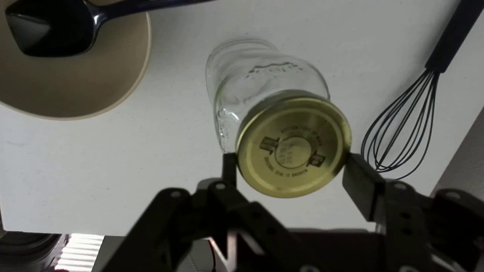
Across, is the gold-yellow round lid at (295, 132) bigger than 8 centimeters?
No.
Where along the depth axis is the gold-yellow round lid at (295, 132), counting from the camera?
Approximately 15.6 centimeters.
